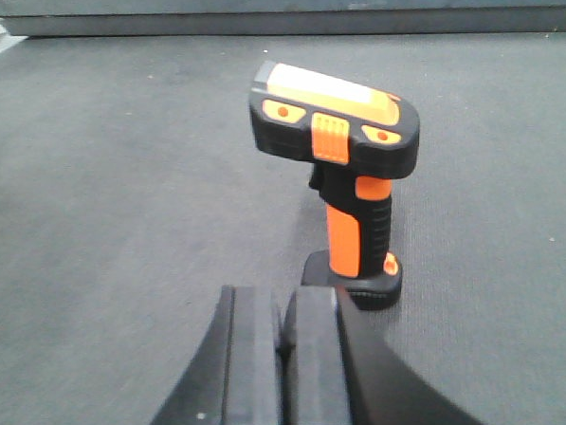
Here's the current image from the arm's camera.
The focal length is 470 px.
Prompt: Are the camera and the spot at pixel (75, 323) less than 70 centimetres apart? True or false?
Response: True.

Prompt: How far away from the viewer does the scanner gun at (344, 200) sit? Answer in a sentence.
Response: The camera depth at the scanner gun at (344, 200) is 30.8 centimetres.

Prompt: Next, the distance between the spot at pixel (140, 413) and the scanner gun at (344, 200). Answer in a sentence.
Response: The real-world distance between the spot at pixel (140, 413) and the scanner gun at (344, 200) is approximately 19.6 centimetres.

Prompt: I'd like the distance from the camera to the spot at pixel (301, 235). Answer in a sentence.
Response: The spot at pixel (301, 235) is at a depth of 42.8 centimetres.

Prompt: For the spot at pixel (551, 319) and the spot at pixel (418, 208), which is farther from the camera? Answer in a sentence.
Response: Between the spot at pixel (551, 319) and the spot at pixel (418, 208), the greater distance from the camera belongs to the spot at pixel (418, 208).

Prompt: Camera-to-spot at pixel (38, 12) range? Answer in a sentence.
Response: The depth of the spot at pixel (38, 12) is 90.8 centimetres.

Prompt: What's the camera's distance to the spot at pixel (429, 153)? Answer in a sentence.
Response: The spot at pixel (429, 153) is at a depth of 51.1 centimetres.

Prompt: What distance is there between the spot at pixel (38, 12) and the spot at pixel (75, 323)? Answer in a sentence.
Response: Measured in 3D, the distance from the spot at pixel (38, 12) to the spot at pixel (75, 323) is 78.4 centimetres.

